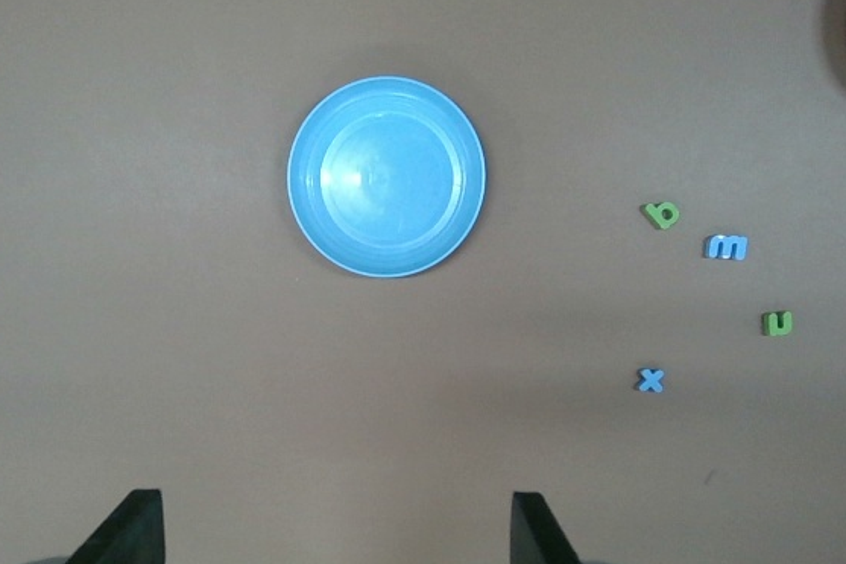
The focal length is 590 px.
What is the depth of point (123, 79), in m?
0.615
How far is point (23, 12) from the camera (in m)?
0.611
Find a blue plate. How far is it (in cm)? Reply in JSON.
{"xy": [385, 175], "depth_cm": 61.1}
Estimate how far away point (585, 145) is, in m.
0.604
